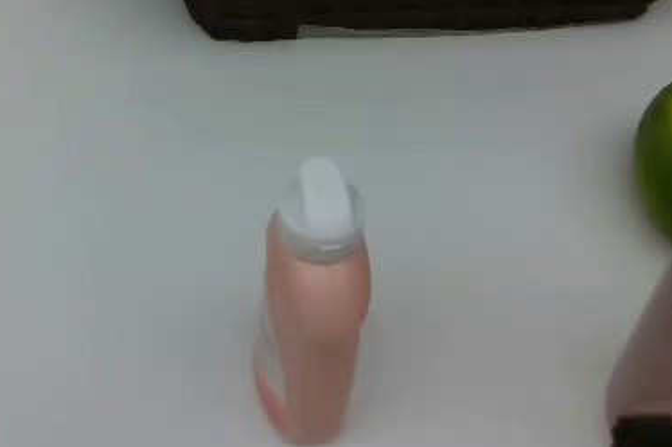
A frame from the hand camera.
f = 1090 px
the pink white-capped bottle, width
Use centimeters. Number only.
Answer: 3.4
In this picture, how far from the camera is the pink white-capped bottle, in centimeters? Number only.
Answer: 34.5
